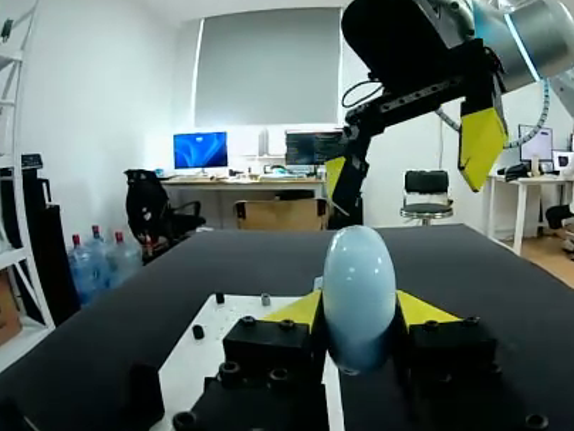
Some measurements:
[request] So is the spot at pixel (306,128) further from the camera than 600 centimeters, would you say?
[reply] no
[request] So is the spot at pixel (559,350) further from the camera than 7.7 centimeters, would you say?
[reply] yes
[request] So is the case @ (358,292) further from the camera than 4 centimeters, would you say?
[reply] yes
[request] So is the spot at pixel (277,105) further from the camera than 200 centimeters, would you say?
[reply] yes
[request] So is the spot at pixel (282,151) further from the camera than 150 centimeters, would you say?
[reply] yes
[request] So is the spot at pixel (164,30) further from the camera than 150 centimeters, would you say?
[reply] yes
